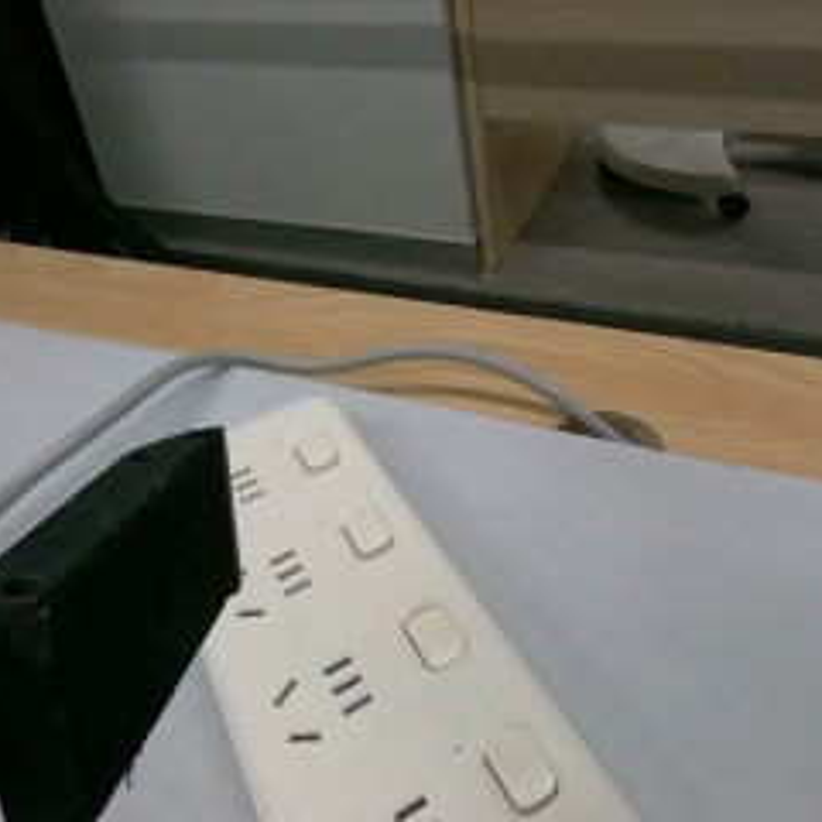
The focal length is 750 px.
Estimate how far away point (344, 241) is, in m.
1.612
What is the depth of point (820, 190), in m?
1.750
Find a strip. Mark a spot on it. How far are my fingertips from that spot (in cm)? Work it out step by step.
Where the fingertips would meet: pixel (547, 453), depth ≈ 11.2 cm
Strip: pixel (399, 652), depth ≈ 19.3 cm
Ahead = object depth - fingertip depth = 19.3 - 11.2 = 8.1 cm
Right of the fingertips ≈ -3.2 cm
Down from the fingertips ≈ 5.6 cm
Straight-line distance = √(ahead² + right² + down²) = √(8.1² + (-3.2)² + 5.6²) = 10.4 cm
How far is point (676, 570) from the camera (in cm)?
24.0
